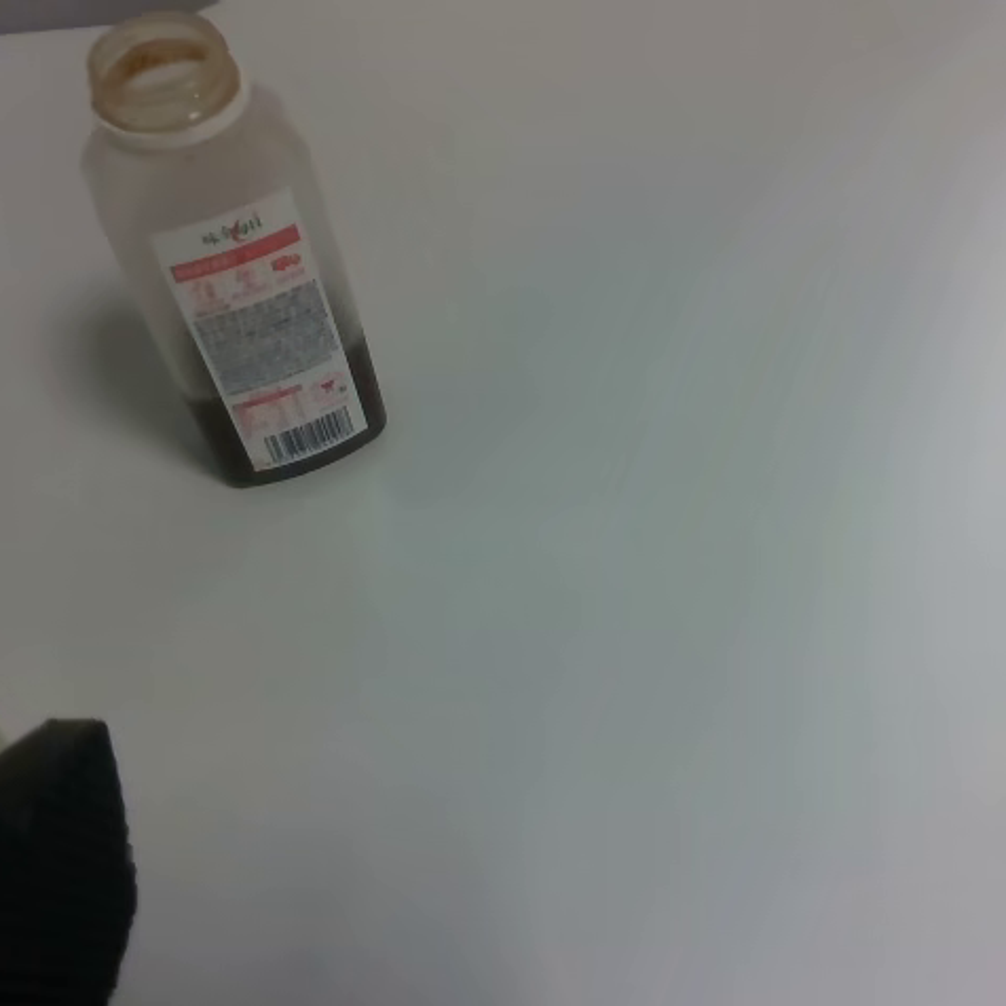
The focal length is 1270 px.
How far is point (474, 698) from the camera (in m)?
0.39
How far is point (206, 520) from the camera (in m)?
0.43
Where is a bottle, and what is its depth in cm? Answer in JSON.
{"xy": [197, 168], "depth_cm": 33.9}
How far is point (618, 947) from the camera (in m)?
0.34
